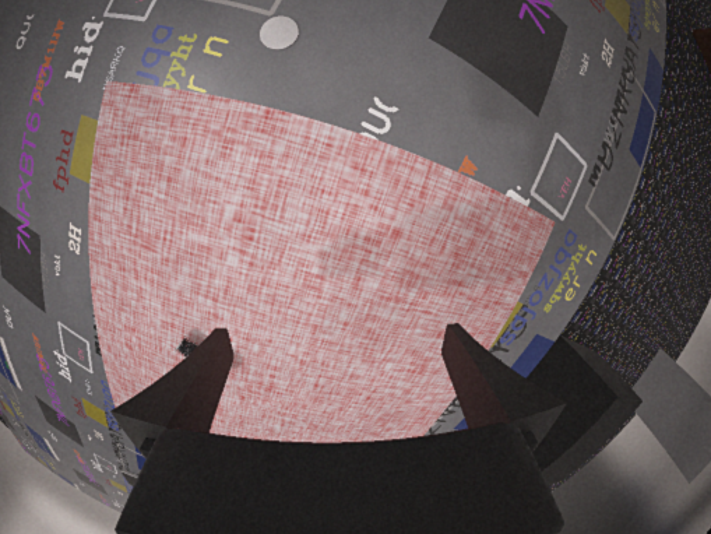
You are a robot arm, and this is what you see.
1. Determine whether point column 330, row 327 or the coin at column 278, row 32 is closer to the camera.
coin at column 278, row 32
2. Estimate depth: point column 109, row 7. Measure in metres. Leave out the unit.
0.10
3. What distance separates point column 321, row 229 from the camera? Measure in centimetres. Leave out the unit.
19
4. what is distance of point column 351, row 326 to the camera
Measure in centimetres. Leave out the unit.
22
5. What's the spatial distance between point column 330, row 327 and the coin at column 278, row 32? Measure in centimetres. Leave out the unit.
21
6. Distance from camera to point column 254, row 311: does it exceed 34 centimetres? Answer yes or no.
No.
